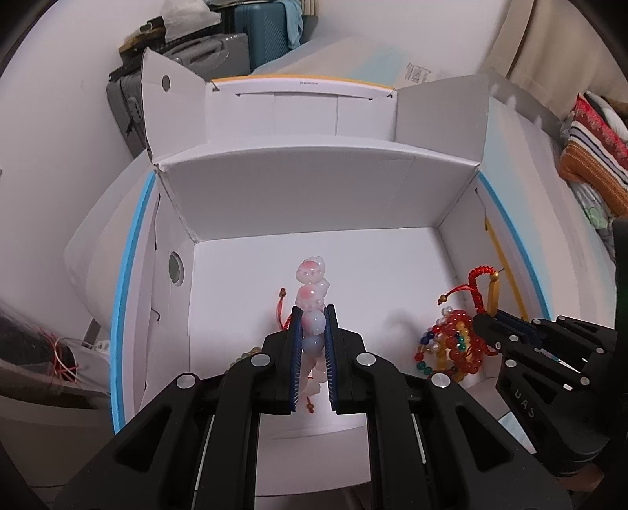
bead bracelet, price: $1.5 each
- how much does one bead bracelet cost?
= one bead bracelet costs $1.5.
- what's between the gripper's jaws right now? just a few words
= a pale pink and white beaded bracelet
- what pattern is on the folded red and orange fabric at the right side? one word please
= stripes
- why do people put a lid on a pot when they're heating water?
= the lid keeps the heat in, so the water boils faster.
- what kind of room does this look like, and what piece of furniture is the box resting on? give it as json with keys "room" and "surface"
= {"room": "bedroom", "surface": "bed"}
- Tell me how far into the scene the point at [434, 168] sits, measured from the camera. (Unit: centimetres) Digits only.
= 21.5
